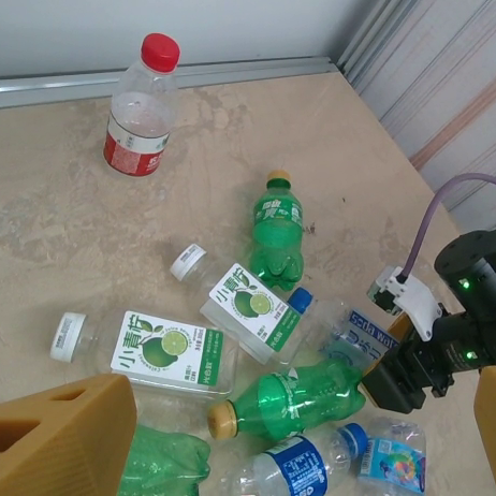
(1) Would you say the green bottle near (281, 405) is wider than 1.2 inches? Answer in JSON.
Solution: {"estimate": true}
(2) In terms of the image's left and right, which way does the green bottle go to reach the white cap near (63, 345)? Answer in JSON.
Solution: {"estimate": "left"}
